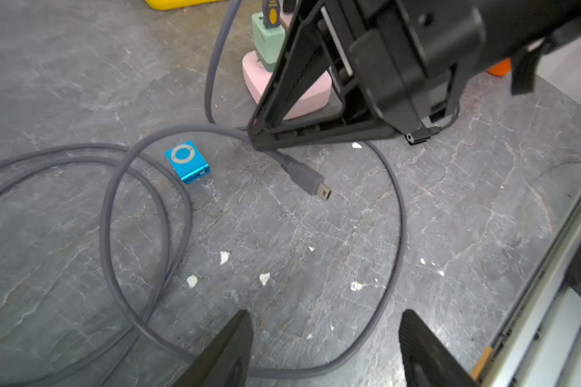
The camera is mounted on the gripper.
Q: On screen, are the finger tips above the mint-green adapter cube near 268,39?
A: No
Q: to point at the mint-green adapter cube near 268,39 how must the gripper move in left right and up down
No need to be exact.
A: Left: 6 cm / up: 11 cm
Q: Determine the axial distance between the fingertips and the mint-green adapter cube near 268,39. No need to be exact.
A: 24 cm
